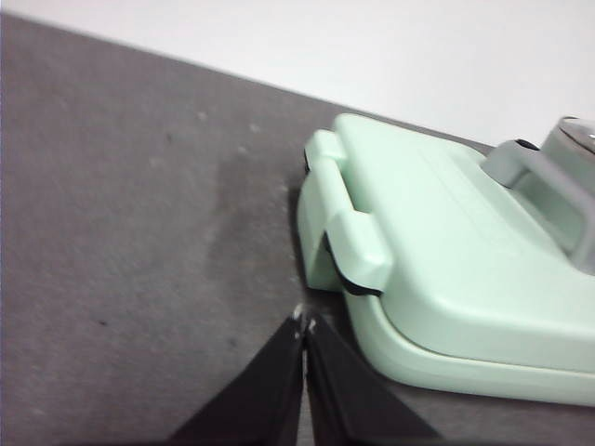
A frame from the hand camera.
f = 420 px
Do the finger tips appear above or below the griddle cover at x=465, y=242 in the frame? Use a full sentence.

In the frame, the finger tips are below the griddle cover at x=465, y=242.

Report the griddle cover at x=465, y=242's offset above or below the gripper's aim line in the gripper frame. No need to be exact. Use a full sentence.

The TCP, moving up or down in the tool frame to center on the griddle cover at x=465, y=242, needs to go 3 cm down.

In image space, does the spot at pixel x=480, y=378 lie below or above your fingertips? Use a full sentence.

The spot at pixel x=480, y=378 appears below the fingertips in the image.

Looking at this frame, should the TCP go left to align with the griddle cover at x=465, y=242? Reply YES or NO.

NO

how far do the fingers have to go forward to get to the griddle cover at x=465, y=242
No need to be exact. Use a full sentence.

The approach depth from the fingertips to the griddle cover at x=465, y=242 is about 14 cm.

